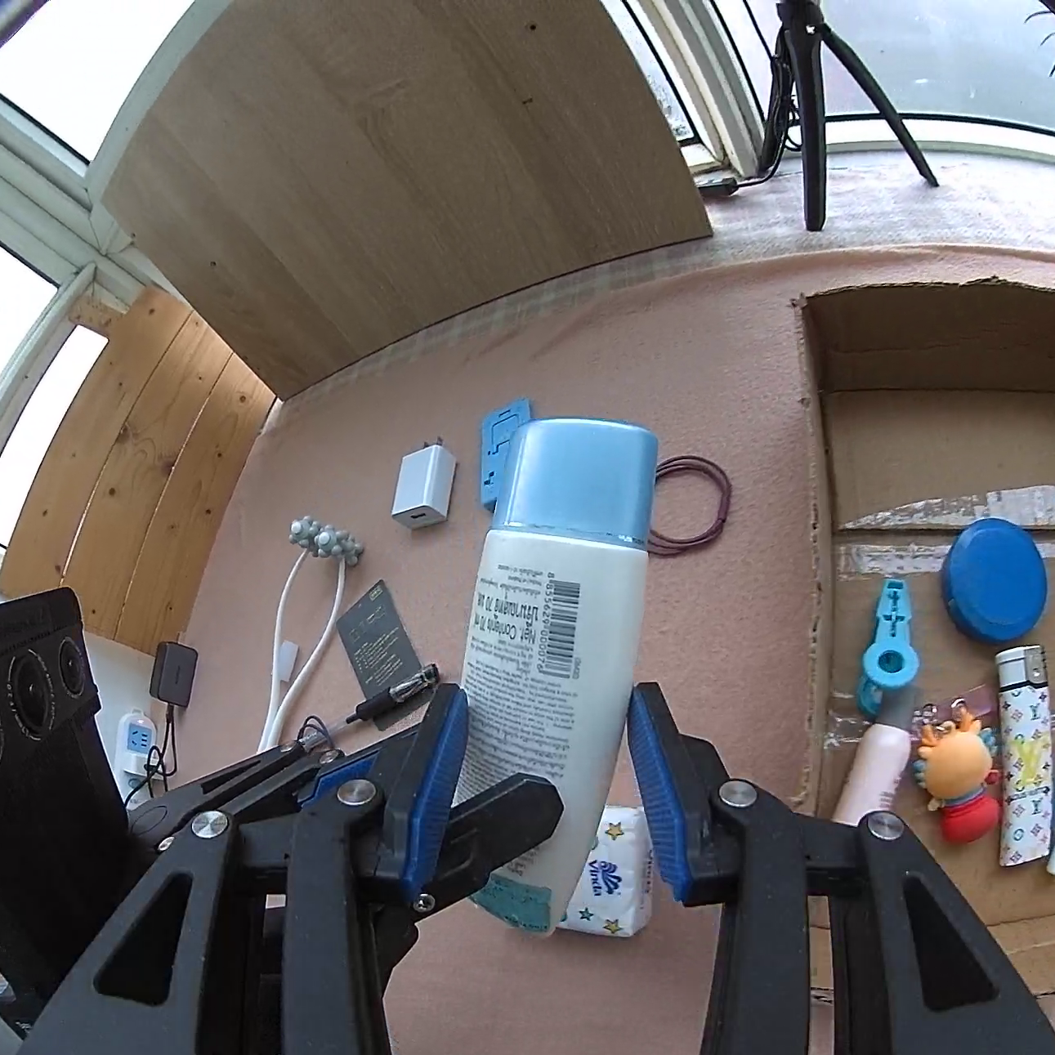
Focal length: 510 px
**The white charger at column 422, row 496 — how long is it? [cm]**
About 5 cm

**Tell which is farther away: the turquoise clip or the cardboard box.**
The cardboard box

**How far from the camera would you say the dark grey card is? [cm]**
About 31 cm

